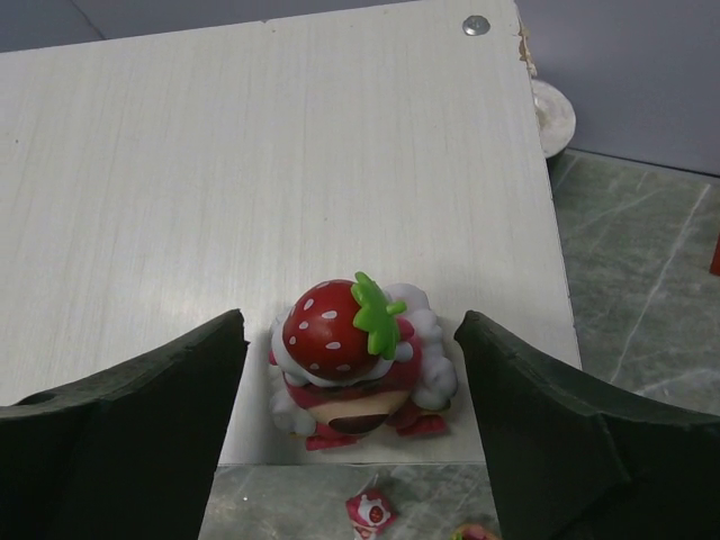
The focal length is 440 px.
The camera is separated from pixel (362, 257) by 167mm.
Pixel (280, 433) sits 150mm from the camera.
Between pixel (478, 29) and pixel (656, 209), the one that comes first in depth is pixel (478, 29).
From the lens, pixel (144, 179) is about 191mm away.
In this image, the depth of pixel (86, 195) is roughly 192mm.
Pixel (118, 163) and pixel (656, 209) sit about 553mm from each other.
